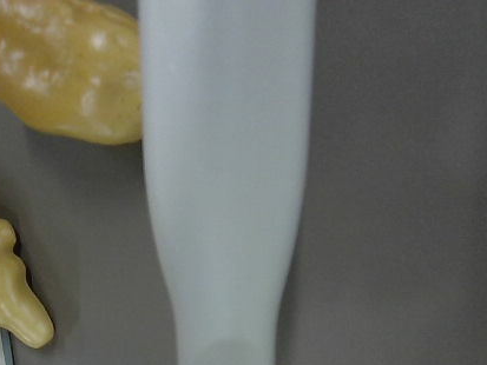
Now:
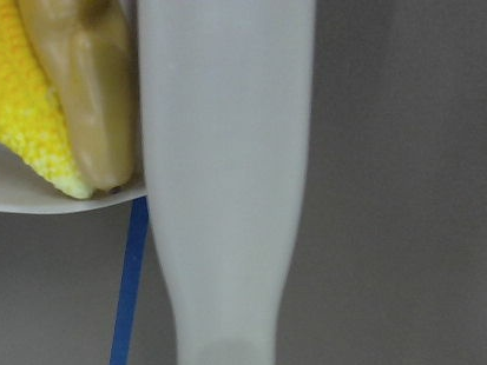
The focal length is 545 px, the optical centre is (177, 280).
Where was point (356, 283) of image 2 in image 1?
[113, 328]
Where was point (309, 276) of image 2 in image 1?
[82, 325]
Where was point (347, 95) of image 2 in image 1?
[73, 178]
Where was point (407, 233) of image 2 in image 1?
[137, 285]
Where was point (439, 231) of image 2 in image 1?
[157, 282]
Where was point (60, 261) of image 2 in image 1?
out of view
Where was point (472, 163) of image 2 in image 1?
hidden
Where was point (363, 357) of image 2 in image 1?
out of view
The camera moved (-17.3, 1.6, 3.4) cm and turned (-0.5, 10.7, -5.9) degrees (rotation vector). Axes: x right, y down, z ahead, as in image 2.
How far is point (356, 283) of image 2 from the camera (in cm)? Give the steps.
In image 1: (113, 328)
Lens distortion: small
Corrected for the turn = (113, 328) rotated by (0.5, -10.7, 5.9) degrees = (2, 313)
Disparity in x = 2 − 356 = -354 px
Pixels from centre = 2 − 177 = -175 px
Depth = (focal length × move right − pixels from centre × move ahead) / disparity = (545 × (-17.3) − (-175) × 3.4) / (-354) = (-9428.5 − (-595)) / (-354) = -8833.5 / (-354) = 25.0 cm
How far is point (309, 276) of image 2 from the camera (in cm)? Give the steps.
In image 1: (82, 325)
Lens distortion: small
Corrected for the turn = (82, 325) rotated by (0.5, -10.7, 5.9) degrees = (-32, 307)
Disparity in x = -32 − 309 = -341 px
Pixels from centre = -32 − 177 = -209 px
Depth = (focal length × move right − pixels from centre × move ahead) / disparity = (545 × (-17.3) − (-209) × 3.4) / (-341) = (-9428.5 − (-710.6)) / (-341) = -8717.9 / (-341) = 25.6 cm
